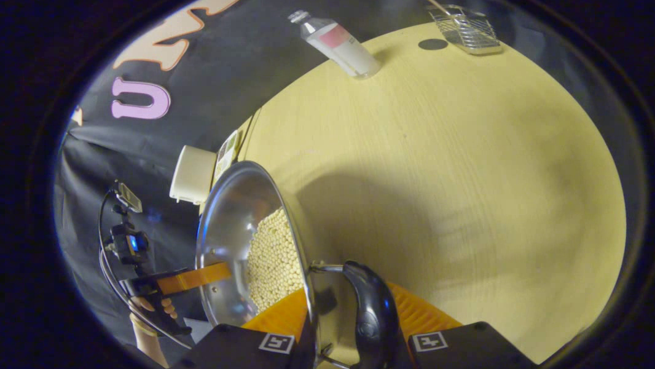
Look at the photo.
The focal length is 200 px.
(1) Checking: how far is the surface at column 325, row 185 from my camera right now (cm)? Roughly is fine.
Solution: 29 centimeters
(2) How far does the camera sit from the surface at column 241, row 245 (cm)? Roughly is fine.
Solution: 28 centimeters
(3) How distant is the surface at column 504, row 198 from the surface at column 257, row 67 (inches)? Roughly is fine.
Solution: 23 inches
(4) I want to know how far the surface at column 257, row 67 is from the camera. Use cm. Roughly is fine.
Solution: 40 centimeters
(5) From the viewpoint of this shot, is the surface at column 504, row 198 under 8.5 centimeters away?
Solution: no
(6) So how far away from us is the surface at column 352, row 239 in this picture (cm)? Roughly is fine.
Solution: 24 centimeters
